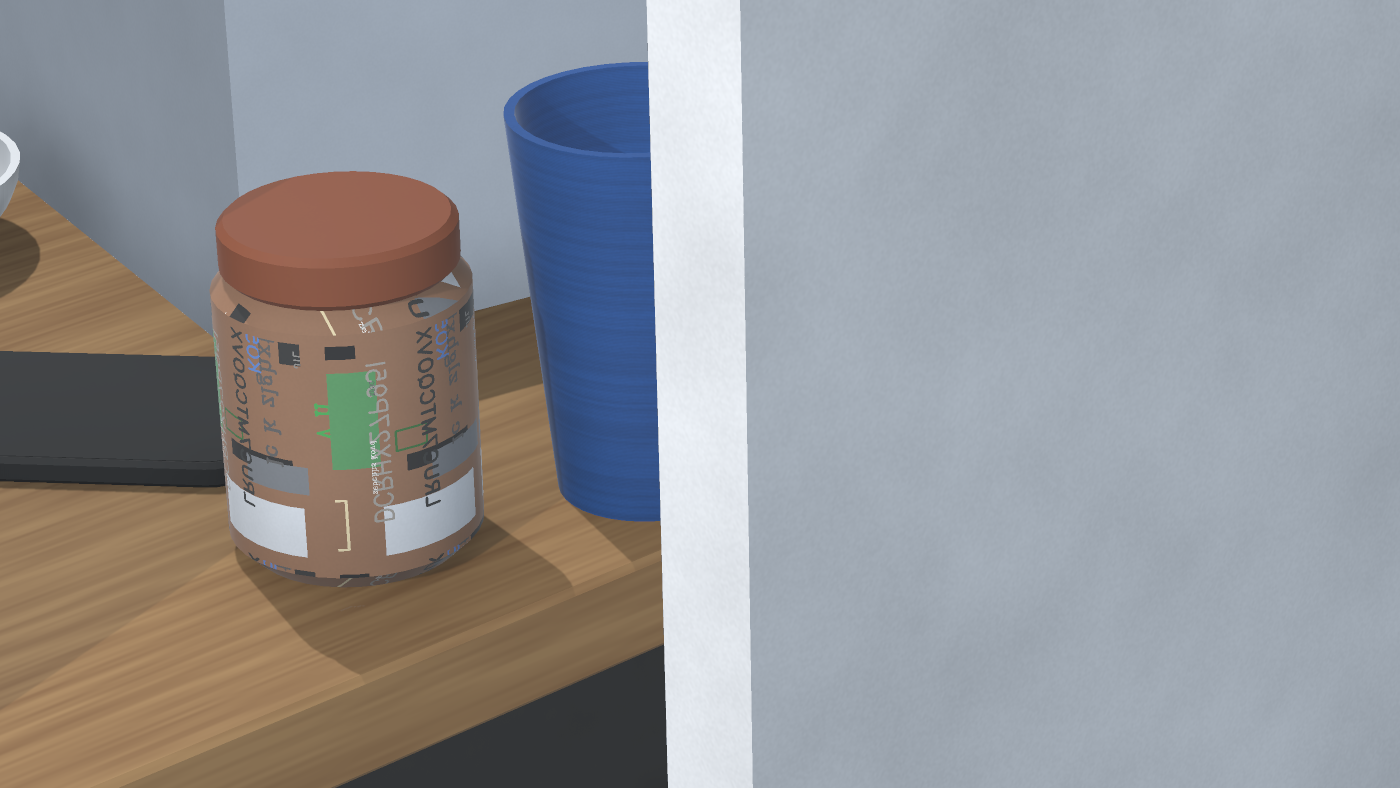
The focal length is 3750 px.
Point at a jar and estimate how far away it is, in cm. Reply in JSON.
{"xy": [347, 378], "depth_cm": 99.1}
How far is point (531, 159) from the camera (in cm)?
101.3
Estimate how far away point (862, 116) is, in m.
0.534
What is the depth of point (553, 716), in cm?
239.2
